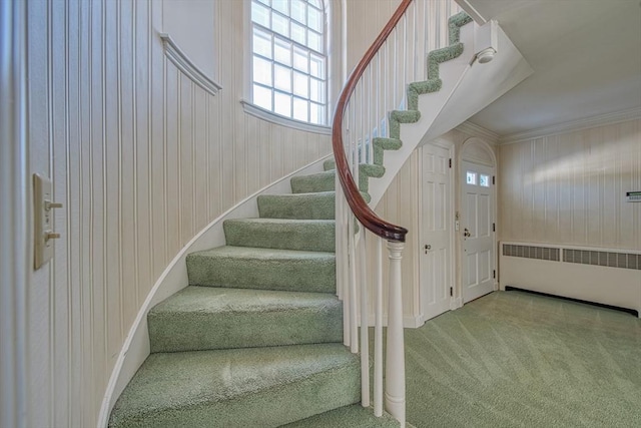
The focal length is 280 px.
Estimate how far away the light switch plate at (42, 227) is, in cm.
46.6
